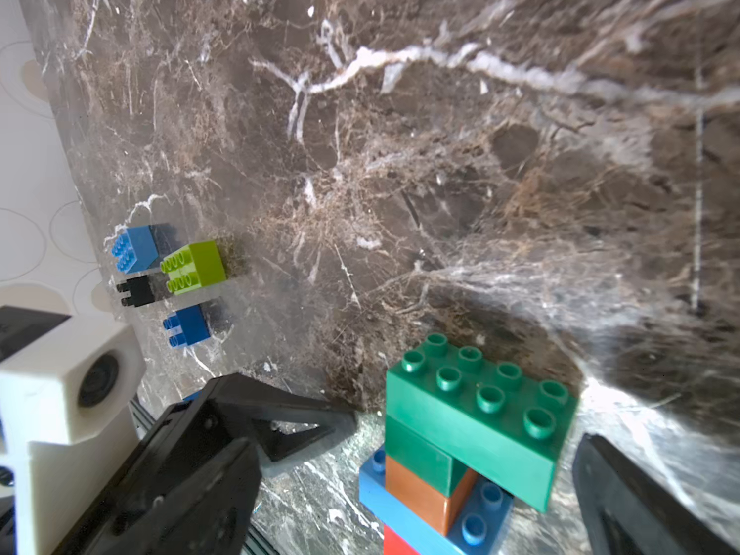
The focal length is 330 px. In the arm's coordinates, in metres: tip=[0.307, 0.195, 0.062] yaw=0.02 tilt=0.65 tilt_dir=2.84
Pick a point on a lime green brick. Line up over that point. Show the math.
Lime green brick: at (497, 417)
Spot straight below the gripper: (458, 413)
Error right in the picture ≈ 0.012 m
Error up in the picture ≈ 0.002 m
Picture right, in the arm's axes = (cos(yaw), sin(yaw)) = (cos(0.02), sin(0.02)) = (1.000, 0.020)
Picture up, in the arm's axes = (-sin(yaw), cos(yaw)) = (-0.020, 1.000)
Move = error right × picture right + error up × picture up = 0.012 × (1.000, 0.020) + 0.002 × (-0.020, 1.000) = (0.012, 0.002) m
Goal = tip + move = (0.307, 0.195) + (0.012, 0.002) = (0.319, 0.197) m
Distance to move = √(0.012² + 0.002²) = 0.012 m
Already lined up (within 0.02 m)? 0.012 < 0.02, so yes
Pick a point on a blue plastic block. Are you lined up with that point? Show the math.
Blue plastic block: at (474, 538)
Spot straight below the gripper: (458, 413)
Error right in the picture ≈ 0.006 m
Error up in the picture ≈ -0.052 m
Picture right, in the arm's axes = (cos(yaw), sin(yaw)) = (cos(0.02), sin(0.02)) = (1.000, 0.020)
Picture up, in the arm's axes = (-sin(yaw), cos(yaw)) = (-0.020, 1.000)
Move = error right × picture right + error up × picture up = 0.006 × (1.000, 0.020) + (-0.052) × (-0.020, 1.000) = (0.007, -0.052) m
Goal = tip + move = (0.307, 0.195) + (0.007, -0.052) = (0.314, 0.143) m
Distance to move = √(0.007² + (-0.052)²) = 0.052 m
Lined up (within 0.02 m)? 0.052 ≥ 0.02, so no
